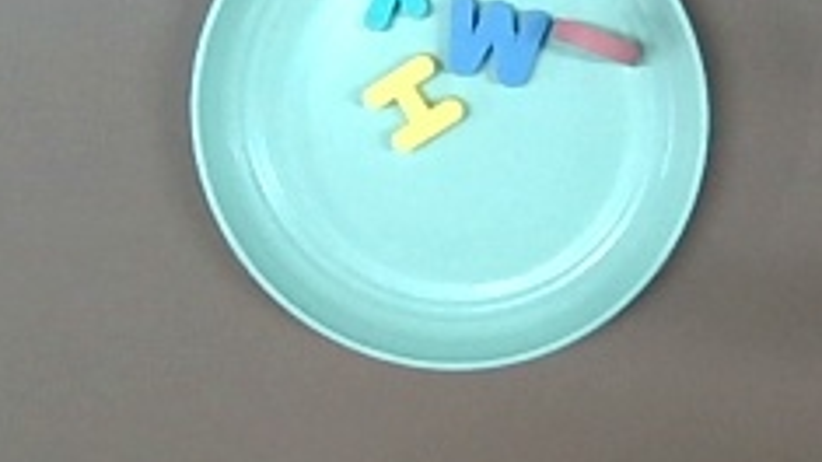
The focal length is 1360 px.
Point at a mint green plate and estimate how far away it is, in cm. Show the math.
Location: (470, 250)
Opposite edges: (194, 113), (708, 113)
Size in pixels = 708 − 194 = 514 px
Real size ≈ 19.8 cm
Distance = focal length × real size ÷ size in pixels = 1360 × 19.8 ÷ 514 = 52.4 cm
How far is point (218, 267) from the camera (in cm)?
56.1
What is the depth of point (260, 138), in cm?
53.8
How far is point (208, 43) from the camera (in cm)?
51.0
